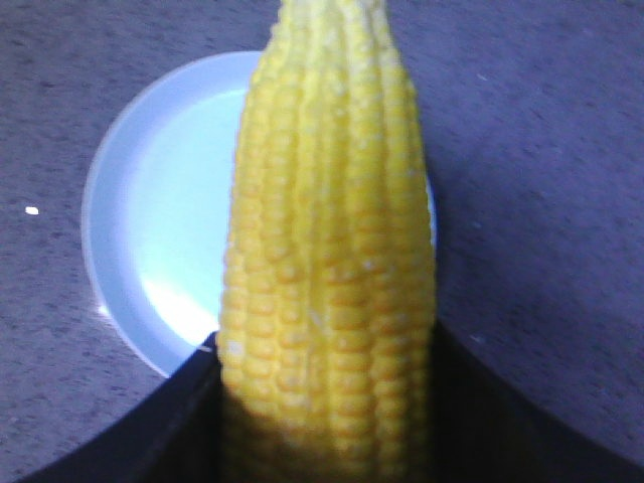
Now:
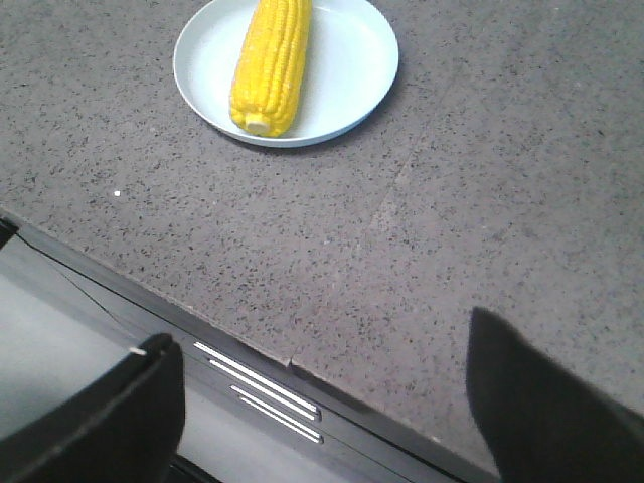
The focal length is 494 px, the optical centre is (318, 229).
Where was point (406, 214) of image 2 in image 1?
out of view
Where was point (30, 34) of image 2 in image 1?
out of view
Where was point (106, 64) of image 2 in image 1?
out of view
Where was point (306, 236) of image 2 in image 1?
out of view
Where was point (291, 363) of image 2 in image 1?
out of view
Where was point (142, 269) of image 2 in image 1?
out of view
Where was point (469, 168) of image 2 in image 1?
hidden
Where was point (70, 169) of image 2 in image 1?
out of view
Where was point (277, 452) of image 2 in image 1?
hidden
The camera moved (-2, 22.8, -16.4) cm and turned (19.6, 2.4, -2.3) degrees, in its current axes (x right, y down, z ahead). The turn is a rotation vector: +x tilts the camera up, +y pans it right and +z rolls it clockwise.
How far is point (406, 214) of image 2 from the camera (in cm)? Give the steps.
Match in image 1: out of view, so can't triangulate
Depth ≈ 35.9 cm
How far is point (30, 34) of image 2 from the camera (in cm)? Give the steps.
Match in image 1: out of view, so can't triangulate
Depth ≈ 45.2 cm
